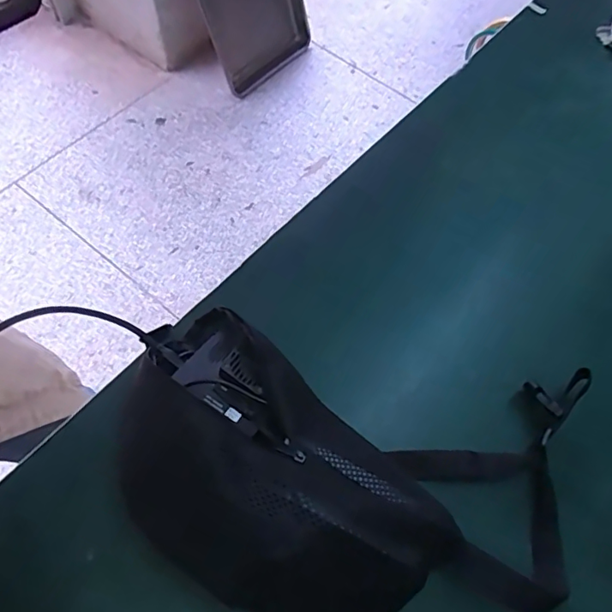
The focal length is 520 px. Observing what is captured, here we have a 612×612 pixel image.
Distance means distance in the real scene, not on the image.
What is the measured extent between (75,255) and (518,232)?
1162 millimetres

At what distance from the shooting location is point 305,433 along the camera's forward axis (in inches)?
15.36

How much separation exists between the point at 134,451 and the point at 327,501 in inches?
5.64

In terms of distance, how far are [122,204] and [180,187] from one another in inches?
6.55

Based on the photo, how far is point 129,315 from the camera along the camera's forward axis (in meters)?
1.309

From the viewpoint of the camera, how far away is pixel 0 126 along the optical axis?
5.079ft

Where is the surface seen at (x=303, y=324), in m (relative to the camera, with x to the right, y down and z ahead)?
(-0.002, 0.017, 0.491)

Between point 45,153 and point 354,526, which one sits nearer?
point 354,526

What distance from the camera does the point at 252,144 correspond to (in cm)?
155.8

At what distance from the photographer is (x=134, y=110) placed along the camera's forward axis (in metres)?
1.607

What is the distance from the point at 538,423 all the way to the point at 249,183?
1.208 metres

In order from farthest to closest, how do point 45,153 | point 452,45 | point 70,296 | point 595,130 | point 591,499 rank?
point 452,45
point 45,153
point 70,296
point 595,130
point 591,499

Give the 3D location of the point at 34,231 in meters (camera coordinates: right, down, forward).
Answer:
(-0.717, -0.196, 1.384)

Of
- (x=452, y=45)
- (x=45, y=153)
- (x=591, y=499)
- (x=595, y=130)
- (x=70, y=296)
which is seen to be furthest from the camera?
(x=452, y=45)

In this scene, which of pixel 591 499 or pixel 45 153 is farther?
pixel 45 153

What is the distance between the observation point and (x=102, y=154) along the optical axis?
59.92 inches

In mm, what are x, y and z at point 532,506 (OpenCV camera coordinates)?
(186, 164, 424)

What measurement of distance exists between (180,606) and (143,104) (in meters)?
1.580

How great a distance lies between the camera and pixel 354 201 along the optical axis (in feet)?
1.817

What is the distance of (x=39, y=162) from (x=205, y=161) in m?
0.464

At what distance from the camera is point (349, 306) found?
510 millimetres

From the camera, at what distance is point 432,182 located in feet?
1.894

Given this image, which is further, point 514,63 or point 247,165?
point 247,165
